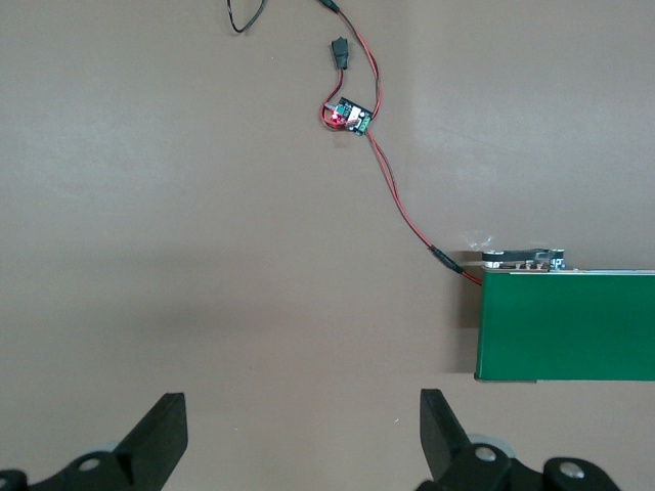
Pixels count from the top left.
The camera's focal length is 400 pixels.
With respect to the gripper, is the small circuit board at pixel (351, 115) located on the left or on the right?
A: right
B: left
A
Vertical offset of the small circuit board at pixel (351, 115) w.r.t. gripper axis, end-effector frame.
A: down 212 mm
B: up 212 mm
B
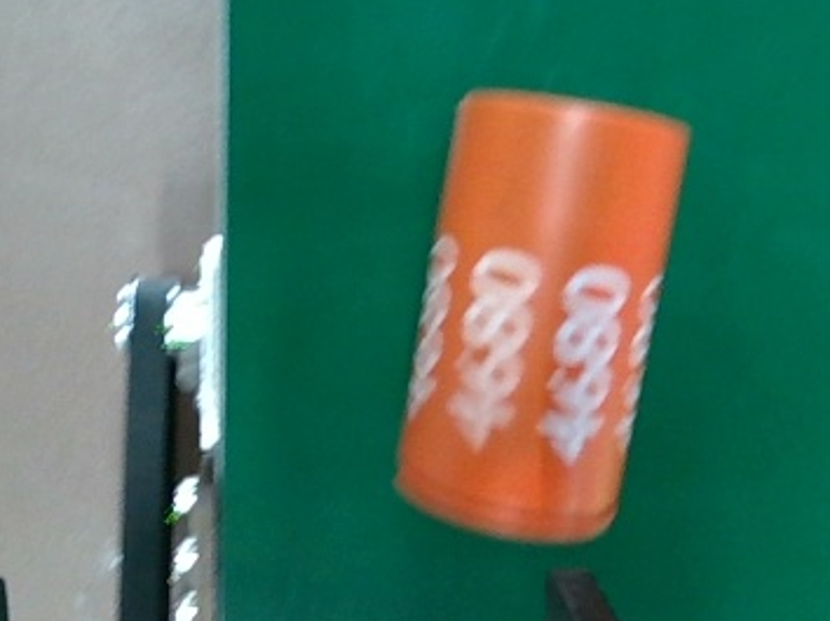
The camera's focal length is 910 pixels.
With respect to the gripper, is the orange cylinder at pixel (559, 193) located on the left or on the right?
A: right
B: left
A
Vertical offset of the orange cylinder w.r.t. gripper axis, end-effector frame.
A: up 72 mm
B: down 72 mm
A
